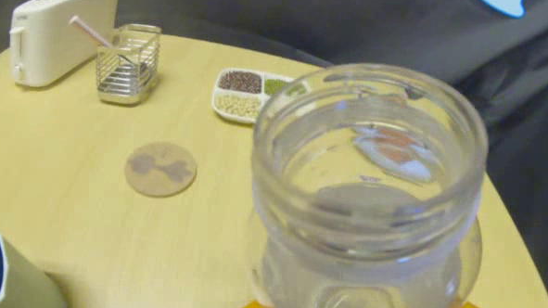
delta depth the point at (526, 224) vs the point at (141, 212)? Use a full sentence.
Measured from the camera, the point at (526, 224) sits behind the point at (141, 212) by 40.1 cm.

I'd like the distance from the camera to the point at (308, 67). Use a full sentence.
In camera coordinates, the point at (308, 67) has a depth of 60.8 cm.

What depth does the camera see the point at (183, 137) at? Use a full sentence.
Measured from the camera, the point at (183, 137) is 37.5 cm away.

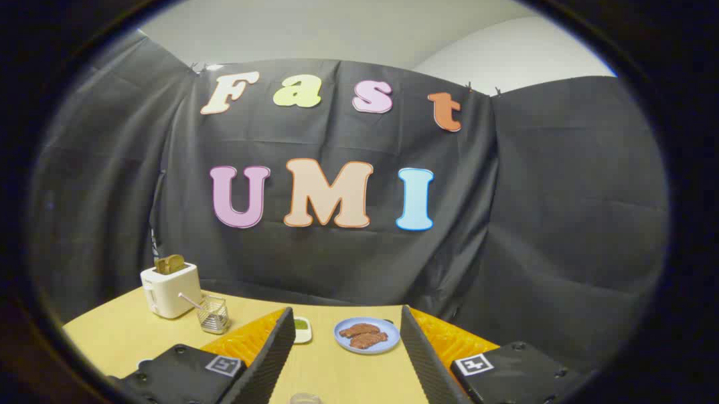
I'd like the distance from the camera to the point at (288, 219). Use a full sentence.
In camera coordinates, the point at (288, 219) has a depth of 85.7 cm.

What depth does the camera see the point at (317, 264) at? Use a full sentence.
Measured from the camera, the point at (317, 264) is 85.4 cm away.

